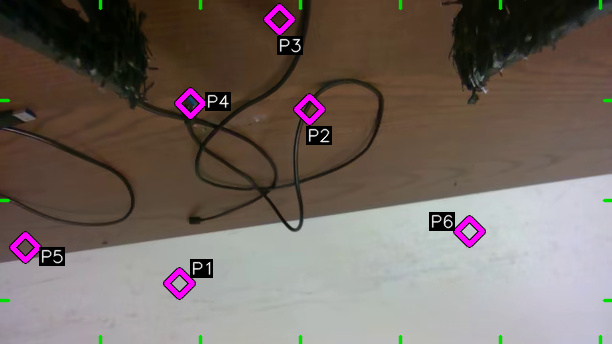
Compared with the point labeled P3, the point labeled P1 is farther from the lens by 11.4 inches.
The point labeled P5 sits 21.1 inches from the camera.
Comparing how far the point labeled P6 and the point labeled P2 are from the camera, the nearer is the point labeled P2.
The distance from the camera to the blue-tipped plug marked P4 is 12.6 inches.
